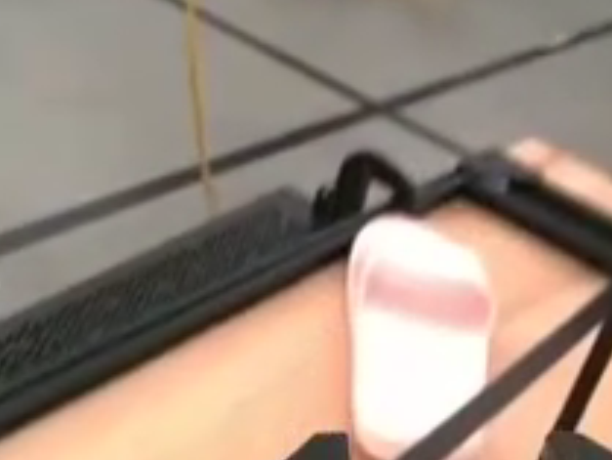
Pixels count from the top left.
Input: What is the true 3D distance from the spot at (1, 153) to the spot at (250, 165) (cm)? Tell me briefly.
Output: Measured point to point, the spot at (1, 153) and the spot at (250, 165) are 63.8 cm apart.
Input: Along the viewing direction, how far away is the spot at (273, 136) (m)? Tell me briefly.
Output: The z-distance from the camera to the spot at (273, 136) is 2.804 m.
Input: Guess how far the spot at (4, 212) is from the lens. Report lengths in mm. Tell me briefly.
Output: The camera is separated from the spot at (4, 212) by 2210 mm.
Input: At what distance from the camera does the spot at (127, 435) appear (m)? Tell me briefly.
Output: The estimated depth of the spot at (127, 435) from the camera is 0.529 m.
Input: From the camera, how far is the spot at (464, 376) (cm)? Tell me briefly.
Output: The distance from the camera to the spot at (464, 376) is 59.1 cm.
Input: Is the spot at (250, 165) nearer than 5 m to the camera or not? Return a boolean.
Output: true
